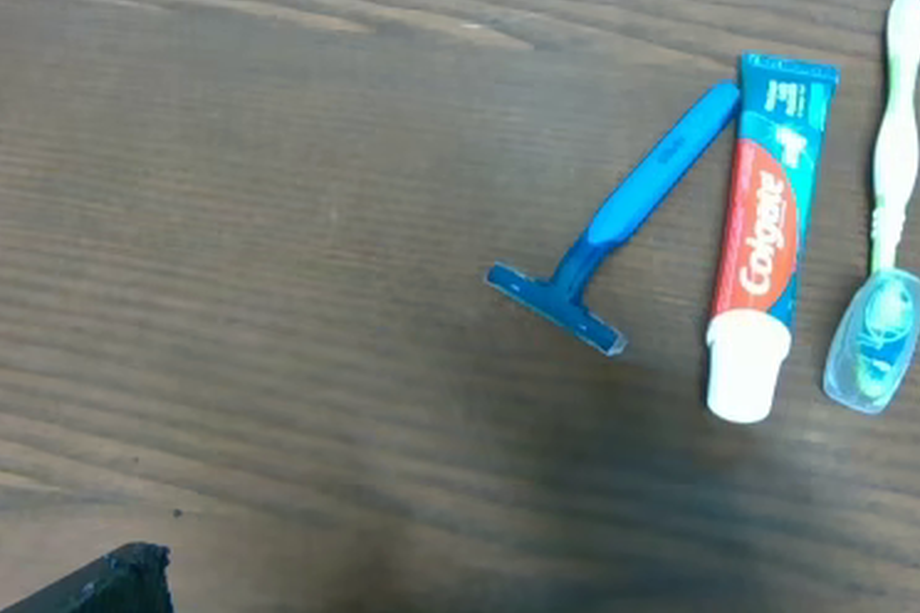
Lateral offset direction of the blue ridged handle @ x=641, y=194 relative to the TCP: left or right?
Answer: right
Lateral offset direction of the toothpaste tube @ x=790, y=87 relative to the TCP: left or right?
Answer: right
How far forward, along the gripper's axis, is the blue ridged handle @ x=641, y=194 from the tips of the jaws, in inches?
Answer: ~6.2 inches
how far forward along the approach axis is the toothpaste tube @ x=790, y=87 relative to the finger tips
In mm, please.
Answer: ~204 millimeters
